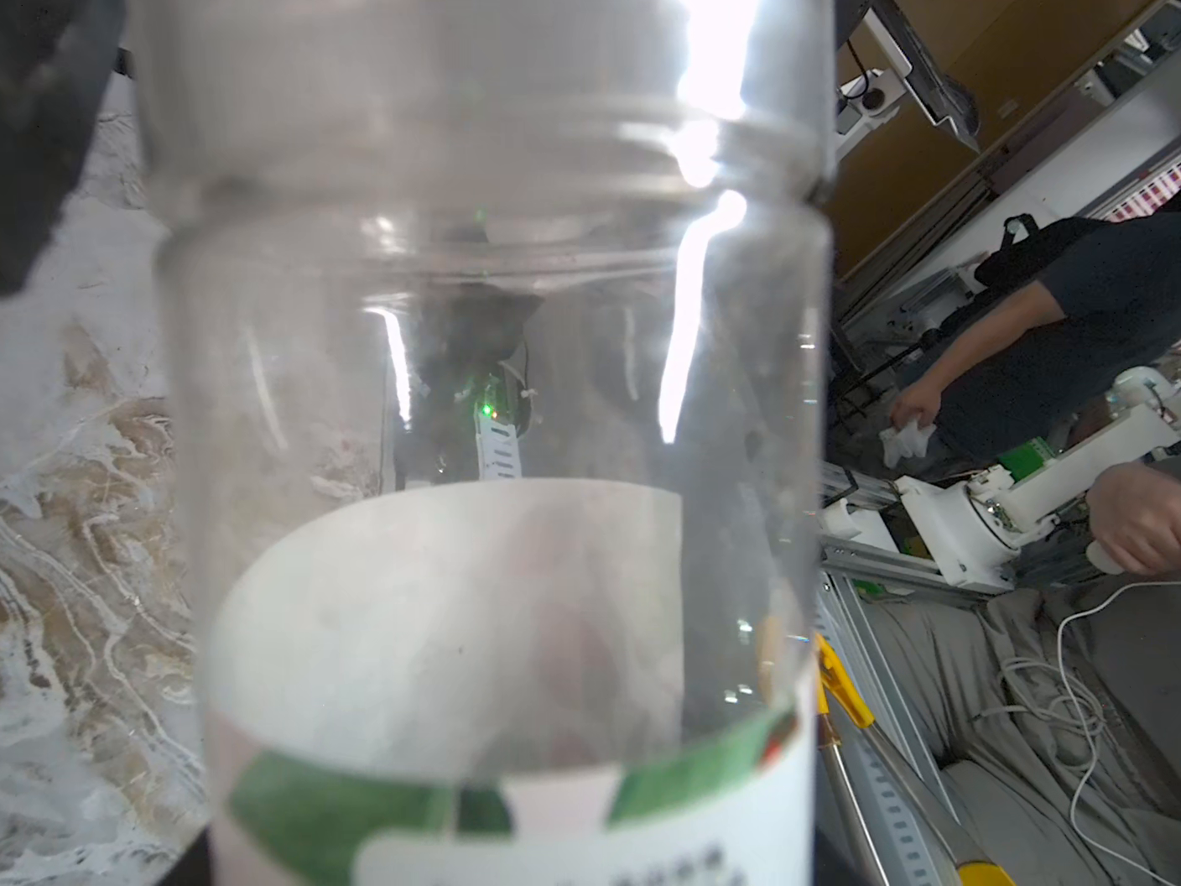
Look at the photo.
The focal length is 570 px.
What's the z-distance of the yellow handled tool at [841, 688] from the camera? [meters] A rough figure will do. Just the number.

0.53

